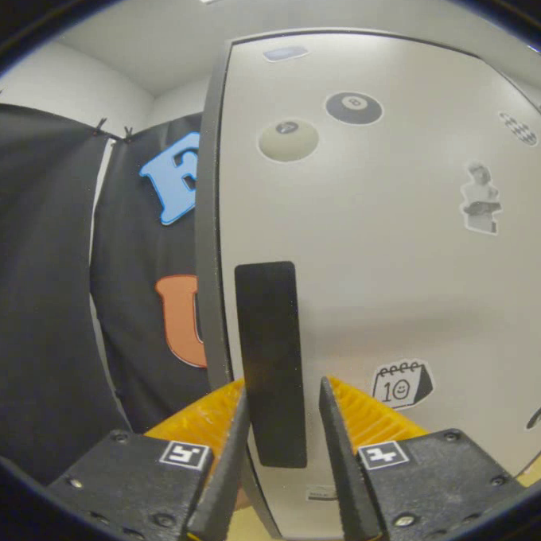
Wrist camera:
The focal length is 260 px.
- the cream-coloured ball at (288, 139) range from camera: 16.1 centimetres
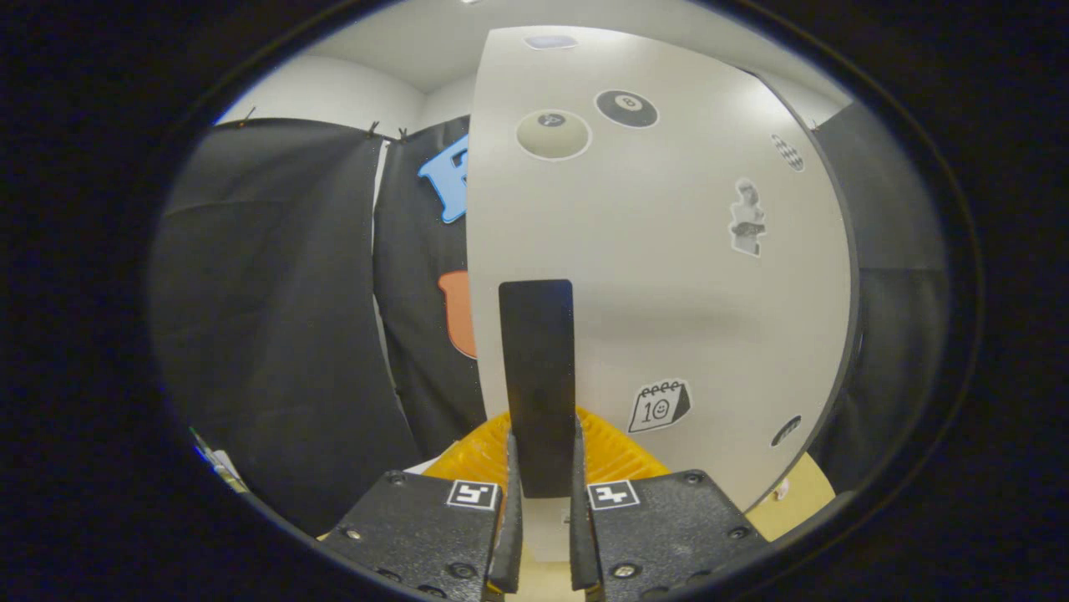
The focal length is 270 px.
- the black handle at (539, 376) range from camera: 11.7 centimetres
